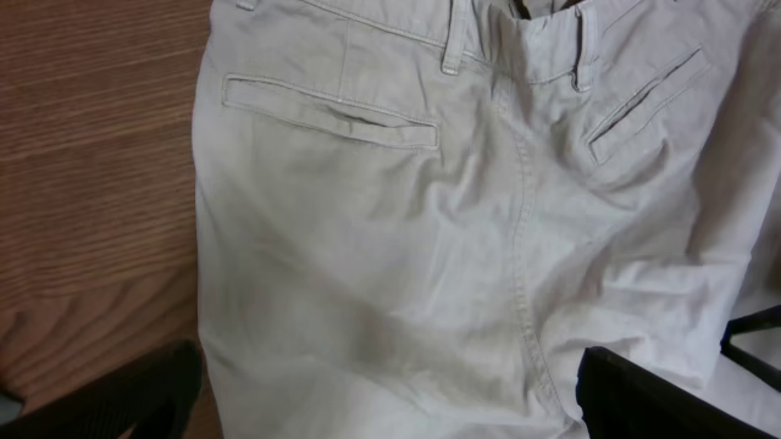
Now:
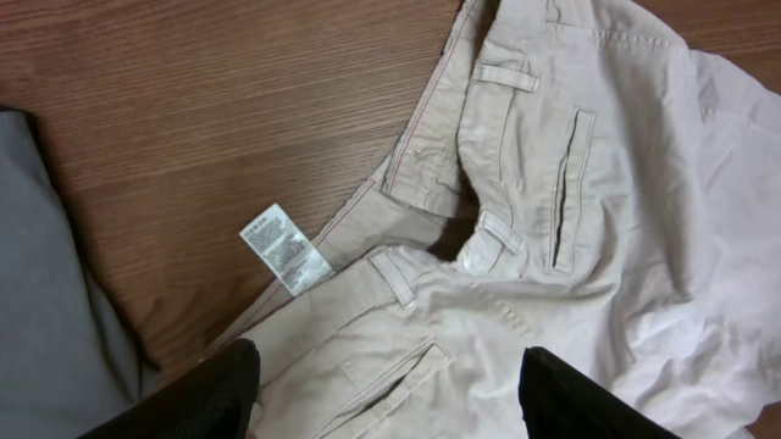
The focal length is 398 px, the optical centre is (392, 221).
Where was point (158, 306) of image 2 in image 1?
[20, 322]
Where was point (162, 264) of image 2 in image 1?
[25, 269]
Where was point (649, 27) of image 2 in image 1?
out of view
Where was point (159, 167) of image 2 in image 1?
[16, 150]
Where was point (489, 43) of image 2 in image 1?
out of view
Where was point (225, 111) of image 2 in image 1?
[101, 81]
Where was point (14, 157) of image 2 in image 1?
out of view
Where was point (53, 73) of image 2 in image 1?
out of view
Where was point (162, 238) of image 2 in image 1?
[24, 237]
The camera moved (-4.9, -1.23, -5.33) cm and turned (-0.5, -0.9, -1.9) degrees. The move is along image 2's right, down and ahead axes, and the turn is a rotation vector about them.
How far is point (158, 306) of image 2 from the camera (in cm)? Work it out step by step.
In image 1: (20, 322)
Lens distortion: small
Without the rotation = (20, 322) rotated by (0.5, 0.9, 1.9) degrees = (29, 305)
Parallax in x = 29 - 158 = -129 px
Pixels from centre = 29 - 392 = -363 px
Depth = (focal length × move right - pixels from centre × move ahead) / parallax = (398 × (-4.9) - (-363) × (-5.33)) / (-129) = (-1950.2 - 1934.79) / (-129) = -3884.99 / (-129) = 30.1 cm
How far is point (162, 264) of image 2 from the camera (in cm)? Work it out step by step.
In image 1: (25, 269)
Lens distortion: small
Without the rotation = (25, 269) rotated by (0.5, 0.9, 1.9) degrees = (35, 253)
Parallax in x = 35 - 162 = -127 px
Pixels from centre = 35 - 392 = -357 px
Depth = (focal length × move right - pixels from centre × move ahead) / parallax = (398 × (-4.9) - (-357) × (-5.33)) / (-127) = (-1950.2 - 1902.81) / (-127) = -3853.01 / (-127) = 30.3 cm
